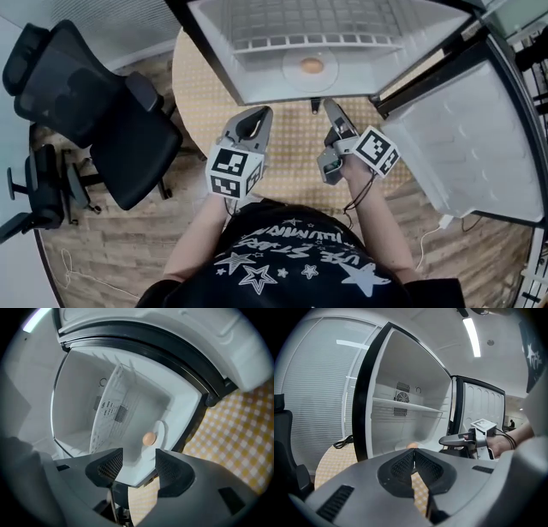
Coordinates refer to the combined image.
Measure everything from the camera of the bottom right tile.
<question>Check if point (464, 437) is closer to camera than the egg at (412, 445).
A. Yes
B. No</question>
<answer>A</answer>
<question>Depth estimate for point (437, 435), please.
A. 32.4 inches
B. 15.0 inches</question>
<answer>B</answer>
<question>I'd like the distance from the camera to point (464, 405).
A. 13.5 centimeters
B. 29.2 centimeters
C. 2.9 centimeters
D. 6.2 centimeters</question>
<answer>B</answer>
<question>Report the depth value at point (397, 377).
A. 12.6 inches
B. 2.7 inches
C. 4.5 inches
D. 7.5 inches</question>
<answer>A</answer>
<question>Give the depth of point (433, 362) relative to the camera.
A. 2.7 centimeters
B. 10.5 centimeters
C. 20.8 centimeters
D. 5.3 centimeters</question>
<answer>C</answer>
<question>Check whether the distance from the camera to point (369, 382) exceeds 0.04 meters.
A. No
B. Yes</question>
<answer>B</answer>
